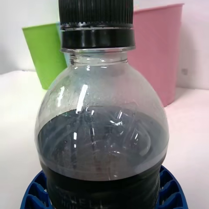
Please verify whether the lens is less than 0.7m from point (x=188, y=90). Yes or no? Yes
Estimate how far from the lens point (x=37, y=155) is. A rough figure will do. 0.33m
